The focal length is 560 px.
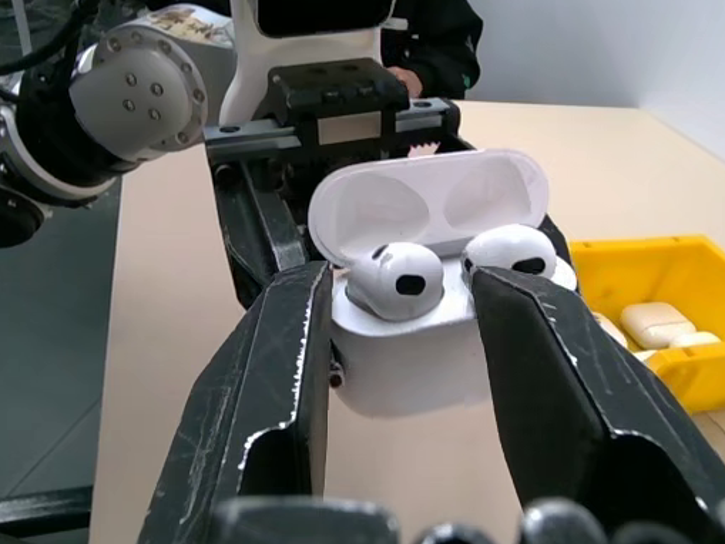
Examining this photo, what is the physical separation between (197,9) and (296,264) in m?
0.185

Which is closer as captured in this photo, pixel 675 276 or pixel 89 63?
pixel 89 63

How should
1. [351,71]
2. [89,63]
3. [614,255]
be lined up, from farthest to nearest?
[614,255] > [89,63] > [351,71]

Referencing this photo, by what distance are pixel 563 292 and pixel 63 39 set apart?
0.233m

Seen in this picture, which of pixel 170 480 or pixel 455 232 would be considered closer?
pixel 170 480

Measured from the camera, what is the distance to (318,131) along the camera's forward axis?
0.491 ft

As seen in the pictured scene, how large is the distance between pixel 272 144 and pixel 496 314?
3.30 inches

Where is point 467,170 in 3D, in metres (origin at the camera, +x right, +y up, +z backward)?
(0.024, 0.023, -0.126)

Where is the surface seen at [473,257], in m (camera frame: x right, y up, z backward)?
(0.023, 0.003, -0.115)

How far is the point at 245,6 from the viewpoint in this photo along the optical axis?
15.0 centimetres

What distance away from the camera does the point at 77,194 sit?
0.946 ft

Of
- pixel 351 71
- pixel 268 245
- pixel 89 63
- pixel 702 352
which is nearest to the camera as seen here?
pixel 268 245

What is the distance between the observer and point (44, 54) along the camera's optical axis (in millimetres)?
235

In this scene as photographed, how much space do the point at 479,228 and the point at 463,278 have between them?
1.5cm

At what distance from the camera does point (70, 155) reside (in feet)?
0.869

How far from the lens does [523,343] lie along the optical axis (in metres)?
0.077

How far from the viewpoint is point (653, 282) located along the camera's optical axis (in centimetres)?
42.0

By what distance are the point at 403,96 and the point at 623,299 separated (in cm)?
32.8

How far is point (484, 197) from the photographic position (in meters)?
0.127

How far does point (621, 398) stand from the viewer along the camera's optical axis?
0.062 m

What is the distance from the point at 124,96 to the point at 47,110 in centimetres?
4.3

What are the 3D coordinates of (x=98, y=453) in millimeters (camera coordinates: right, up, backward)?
(-139, -96, -300)

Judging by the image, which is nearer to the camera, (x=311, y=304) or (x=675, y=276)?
(x=311, y=304)
